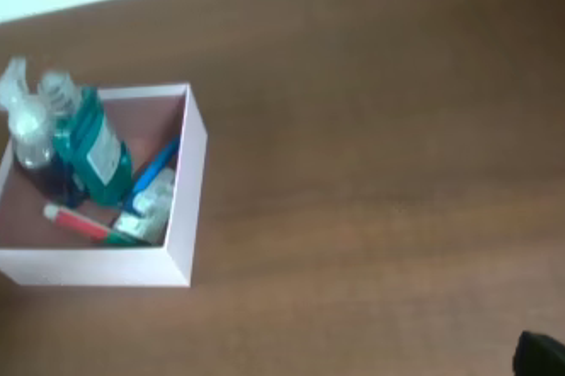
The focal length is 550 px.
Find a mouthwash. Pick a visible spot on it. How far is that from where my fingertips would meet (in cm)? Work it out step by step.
Where the fingertips would meet: at (220, 369), depth ≈ 9.5 cm
Mouthwash: at (87, 143), depth ≈ 54.7 cm
Forward = object depth - fingertip depth = 54.7 - 9.5 = 45.2 cm
Right of the fingertips ≈ -13.2 cm
Down from the fingertips ≈ -5.7 cm
Total distance = √(forward² + right² + down²) = √(45.2² + (-13.2)² + (-5.7)²) = 47.4 cm
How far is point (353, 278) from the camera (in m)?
0.535
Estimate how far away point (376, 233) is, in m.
0.555
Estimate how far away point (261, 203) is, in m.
0.599
